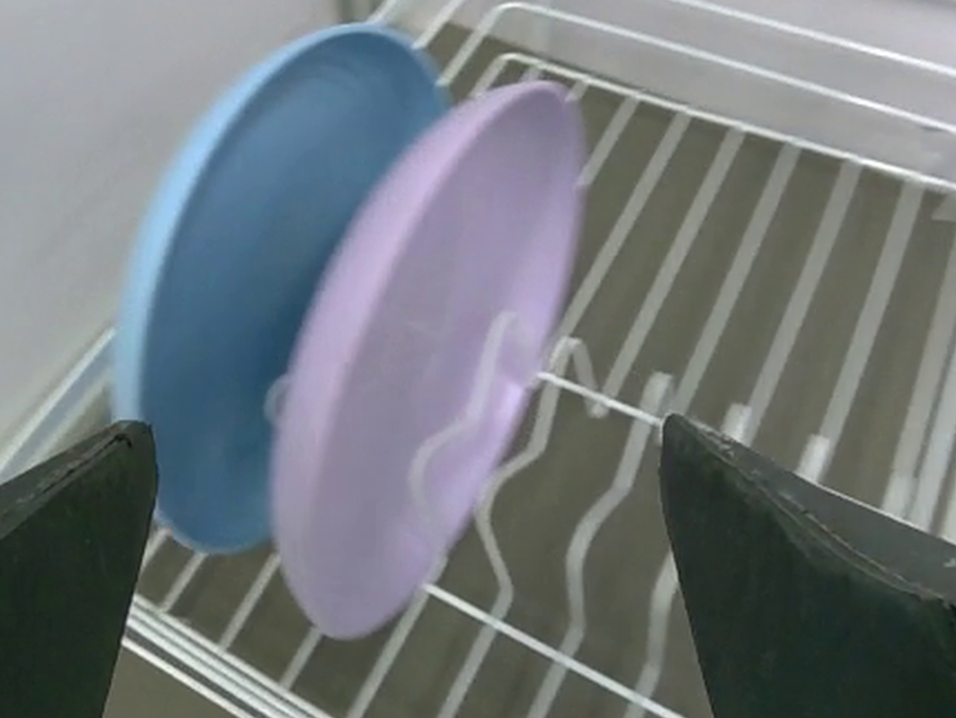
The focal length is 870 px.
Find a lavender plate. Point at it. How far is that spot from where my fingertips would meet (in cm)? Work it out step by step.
Where the fingertips would meet: pixel (403, 440), depth ≈ 14.9 cm
Lavender plate: pixel (421, 350), depth ≈ 30.4 cm
Ahead = object depth − fingertip depth = 30.4 − 14.9 = 15.5 cm
Right of the fingertips ≈ 0.7 cm
Down from the fingertips ≈ -1.1 cm
Straight-line distance = √(ahead² + right² + down²) = √(15.5² + 0.7² + (-1.1)²) = 15.6 cm
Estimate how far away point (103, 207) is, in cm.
46.8
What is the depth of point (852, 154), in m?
0.46
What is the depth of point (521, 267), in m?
0.35
